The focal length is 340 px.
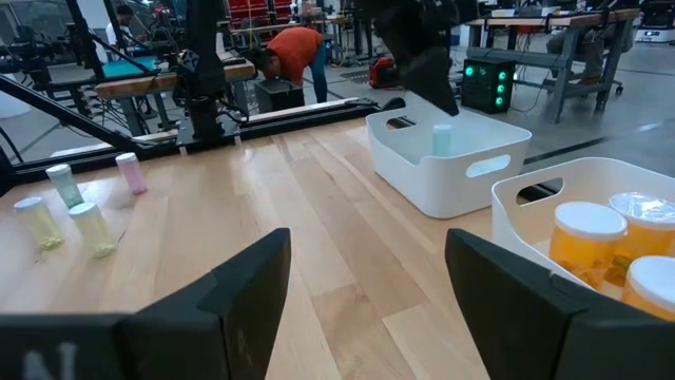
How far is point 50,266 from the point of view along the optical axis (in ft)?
1.255

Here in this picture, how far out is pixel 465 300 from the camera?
0.092m

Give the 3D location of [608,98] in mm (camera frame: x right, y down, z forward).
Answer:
(2363, -805, 2948)

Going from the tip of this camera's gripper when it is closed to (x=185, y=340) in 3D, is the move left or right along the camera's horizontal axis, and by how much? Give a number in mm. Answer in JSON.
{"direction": "left", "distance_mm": 33}

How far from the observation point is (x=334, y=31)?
433.7 cm

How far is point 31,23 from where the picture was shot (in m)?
2.231

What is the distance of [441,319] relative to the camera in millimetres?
276

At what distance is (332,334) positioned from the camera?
0.894ft

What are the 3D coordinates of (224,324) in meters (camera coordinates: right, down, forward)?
(-0.020, 0.024, 0.062)

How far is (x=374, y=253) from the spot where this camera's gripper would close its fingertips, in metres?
0.254

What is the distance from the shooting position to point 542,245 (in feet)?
1.127

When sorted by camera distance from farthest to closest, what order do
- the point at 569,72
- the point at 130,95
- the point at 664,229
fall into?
the point at 569,72 → the point at 130,95 → the point at 664,229

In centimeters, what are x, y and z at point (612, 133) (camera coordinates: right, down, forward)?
(188.2, -39.4, 231.1)

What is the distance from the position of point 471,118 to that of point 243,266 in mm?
466

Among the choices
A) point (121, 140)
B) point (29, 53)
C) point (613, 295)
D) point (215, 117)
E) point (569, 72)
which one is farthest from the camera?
point (569, 72)

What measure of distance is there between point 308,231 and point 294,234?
16 millimetres

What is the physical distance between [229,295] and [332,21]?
4618mm

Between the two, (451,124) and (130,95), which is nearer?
(451,124)

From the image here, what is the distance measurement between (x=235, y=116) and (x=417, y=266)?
0.553 m

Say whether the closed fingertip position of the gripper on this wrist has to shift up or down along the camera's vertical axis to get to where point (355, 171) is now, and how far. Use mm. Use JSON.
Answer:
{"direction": "up", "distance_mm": 50}

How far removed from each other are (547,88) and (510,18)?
0.932m

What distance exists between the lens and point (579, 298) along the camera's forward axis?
63 mm

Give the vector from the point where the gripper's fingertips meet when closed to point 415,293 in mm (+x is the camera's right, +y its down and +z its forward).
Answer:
(59, 72, 194)

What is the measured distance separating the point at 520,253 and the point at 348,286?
0.487 feet

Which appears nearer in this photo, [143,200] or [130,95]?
[143,200]

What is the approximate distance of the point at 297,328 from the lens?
279 millimetres

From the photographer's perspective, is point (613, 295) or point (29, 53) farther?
point (29, 53)
